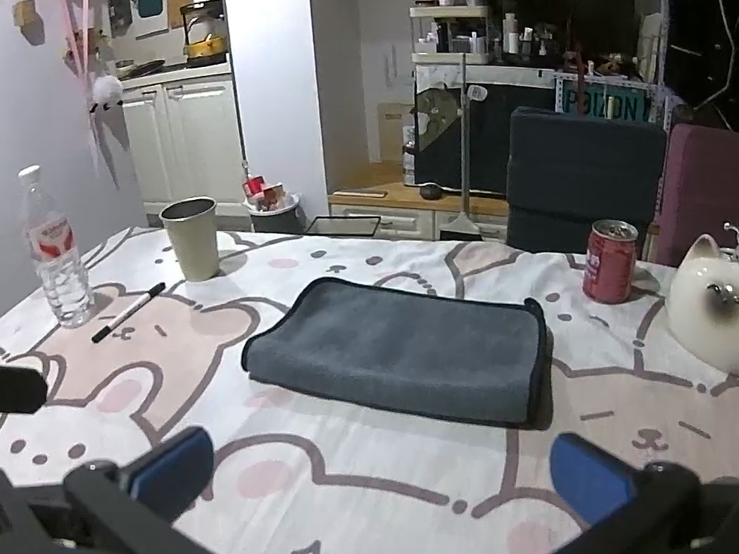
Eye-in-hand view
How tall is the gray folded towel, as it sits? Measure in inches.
approximately 1.2 in
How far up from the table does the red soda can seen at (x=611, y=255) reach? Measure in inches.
approximately 3.4 in
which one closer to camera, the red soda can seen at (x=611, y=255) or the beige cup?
the red soda can
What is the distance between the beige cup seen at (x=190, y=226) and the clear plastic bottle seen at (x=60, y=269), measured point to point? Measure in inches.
approximately 7.5 in
